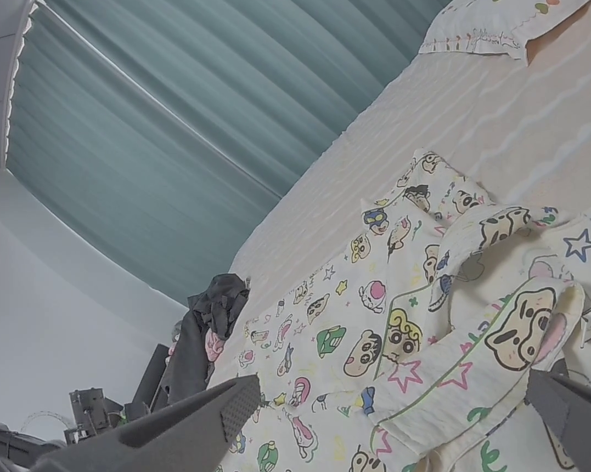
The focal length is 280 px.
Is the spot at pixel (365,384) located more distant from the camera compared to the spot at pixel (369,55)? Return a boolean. False
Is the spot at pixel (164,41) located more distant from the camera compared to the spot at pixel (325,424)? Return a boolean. True
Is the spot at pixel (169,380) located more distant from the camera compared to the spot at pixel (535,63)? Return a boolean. True
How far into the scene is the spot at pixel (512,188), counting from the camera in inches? Around 7.8in.
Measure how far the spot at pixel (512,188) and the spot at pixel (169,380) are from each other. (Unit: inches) Around 35.6in.
